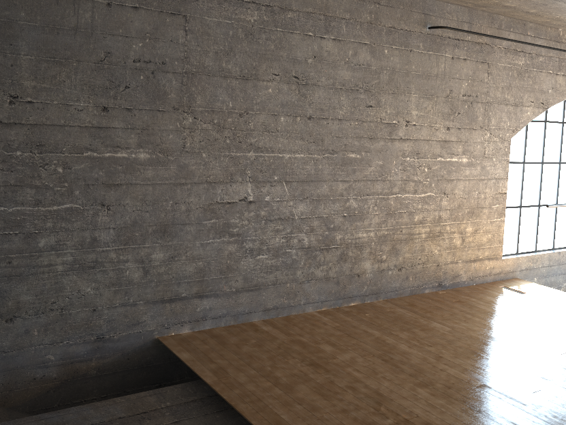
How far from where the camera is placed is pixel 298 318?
4500mm

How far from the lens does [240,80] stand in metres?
4.01

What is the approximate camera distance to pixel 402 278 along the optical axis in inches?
203

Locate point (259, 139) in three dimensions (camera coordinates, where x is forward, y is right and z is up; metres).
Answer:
(4.17, -0.16, 0.51)

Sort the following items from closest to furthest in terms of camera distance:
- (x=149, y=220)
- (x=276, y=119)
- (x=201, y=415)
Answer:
(x=201, y=415) < (x=149, y=220) < (x=276, y=119)

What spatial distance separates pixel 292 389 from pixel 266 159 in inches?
62.0

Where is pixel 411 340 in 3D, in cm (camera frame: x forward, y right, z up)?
(421, 88, -86)

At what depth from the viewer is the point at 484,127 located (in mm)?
5459

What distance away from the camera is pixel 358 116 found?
462 cm

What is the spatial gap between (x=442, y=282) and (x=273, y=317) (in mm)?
1780

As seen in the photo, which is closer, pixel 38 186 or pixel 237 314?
pixel 38 186

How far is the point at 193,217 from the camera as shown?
400 cm

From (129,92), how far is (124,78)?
3.6 inches

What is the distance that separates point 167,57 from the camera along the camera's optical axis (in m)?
3.70

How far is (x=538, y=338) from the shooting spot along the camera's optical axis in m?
4.38

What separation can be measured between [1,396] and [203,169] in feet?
5.65

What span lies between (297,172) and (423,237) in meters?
1.47

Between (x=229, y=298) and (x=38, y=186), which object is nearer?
(x=38, y=186)

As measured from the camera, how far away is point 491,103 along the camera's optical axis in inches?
215

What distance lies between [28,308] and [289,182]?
1.87 m

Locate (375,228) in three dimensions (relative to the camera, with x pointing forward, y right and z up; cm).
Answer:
(490, 75, -12)

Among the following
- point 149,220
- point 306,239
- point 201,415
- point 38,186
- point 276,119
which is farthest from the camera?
point 306,239

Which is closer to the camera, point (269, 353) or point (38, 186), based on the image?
point (38, 186)
